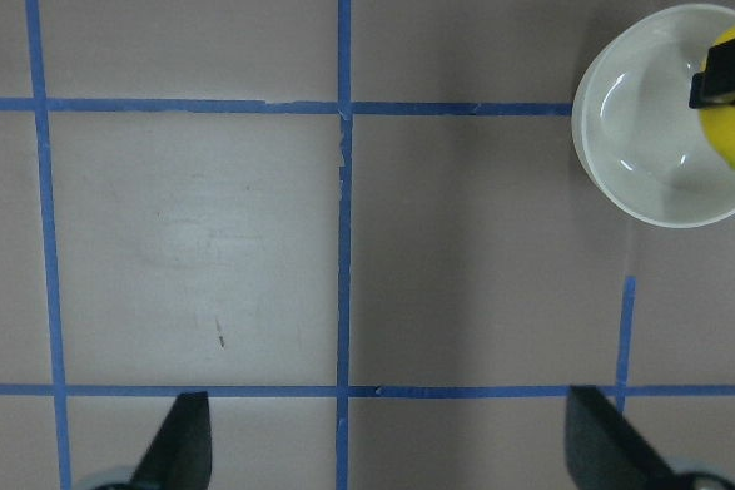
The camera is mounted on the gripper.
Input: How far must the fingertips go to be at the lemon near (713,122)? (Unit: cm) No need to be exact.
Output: 31
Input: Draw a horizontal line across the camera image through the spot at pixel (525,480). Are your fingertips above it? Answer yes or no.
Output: Yes
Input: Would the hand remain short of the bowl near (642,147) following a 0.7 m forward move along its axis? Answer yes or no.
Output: No
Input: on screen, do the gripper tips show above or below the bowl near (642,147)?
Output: Below
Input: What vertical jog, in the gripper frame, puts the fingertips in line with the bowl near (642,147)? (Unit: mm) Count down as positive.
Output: -59
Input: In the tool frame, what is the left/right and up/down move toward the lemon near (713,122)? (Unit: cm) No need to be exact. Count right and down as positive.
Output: 21, -8
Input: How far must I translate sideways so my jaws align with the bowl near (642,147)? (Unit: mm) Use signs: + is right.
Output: 228
